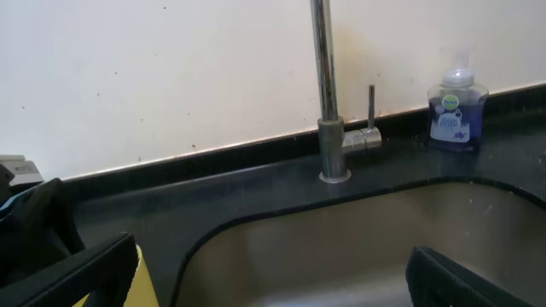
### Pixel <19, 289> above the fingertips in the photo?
No

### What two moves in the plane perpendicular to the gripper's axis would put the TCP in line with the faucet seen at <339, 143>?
Right 92 mm; down 97 mm

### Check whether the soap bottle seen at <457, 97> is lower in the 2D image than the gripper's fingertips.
No

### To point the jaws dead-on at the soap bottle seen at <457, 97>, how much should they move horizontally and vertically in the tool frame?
Right 271 mm; down 43 mm

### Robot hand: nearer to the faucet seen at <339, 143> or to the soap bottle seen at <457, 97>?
The faucet

